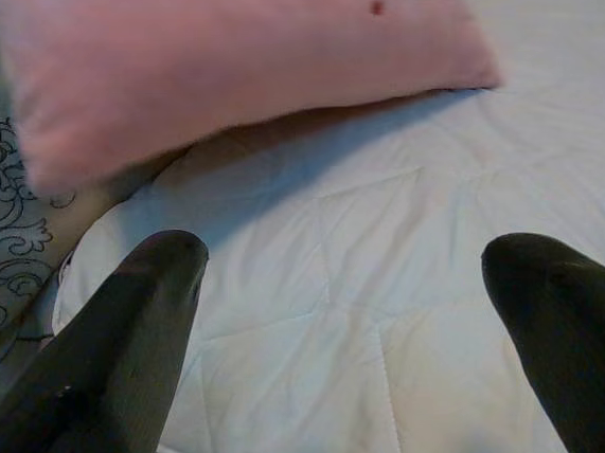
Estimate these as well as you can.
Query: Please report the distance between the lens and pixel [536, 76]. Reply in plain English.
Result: Somewhere near 38.8 cm.
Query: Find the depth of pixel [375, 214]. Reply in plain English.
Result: I'd estimate 30.3 cm.
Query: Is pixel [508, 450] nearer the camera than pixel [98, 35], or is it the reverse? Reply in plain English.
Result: Should be pixel [508, 450].
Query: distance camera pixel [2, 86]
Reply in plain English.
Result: Depth: 32.8 cm.
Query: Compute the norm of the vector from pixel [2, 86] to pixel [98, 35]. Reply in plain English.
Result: Estimated: 14.8 cm.
